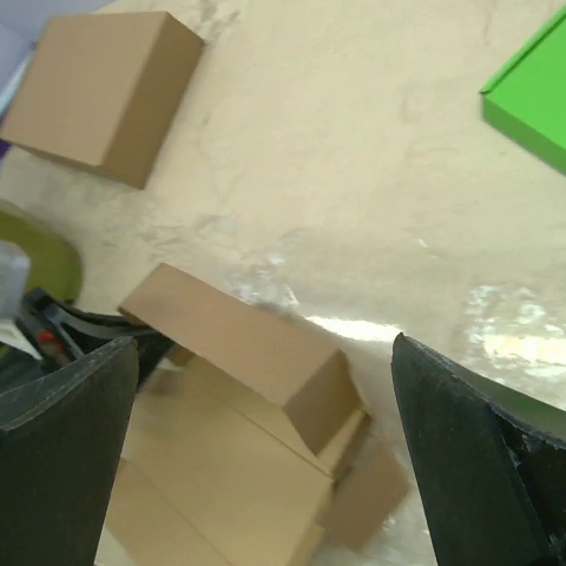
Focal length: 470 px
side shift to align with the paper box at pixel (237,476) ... 2 cm left
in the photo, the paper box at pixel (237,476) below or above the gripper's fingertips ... below
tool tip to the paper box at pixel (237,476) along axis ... 3 cm
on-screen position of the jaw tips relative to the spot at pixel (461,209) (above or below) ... below
